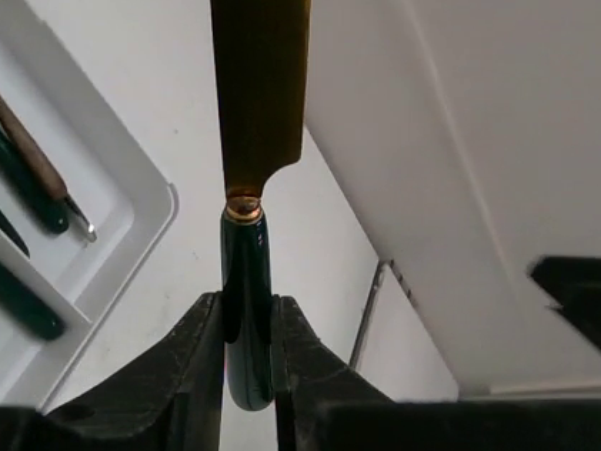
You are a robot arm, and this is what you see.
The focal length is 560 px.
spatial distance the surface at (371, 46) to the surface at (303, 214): 17.6 centimeters
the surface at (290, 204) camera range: 55.1 centimeters
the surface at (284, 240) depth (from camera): 52.8 centimeters
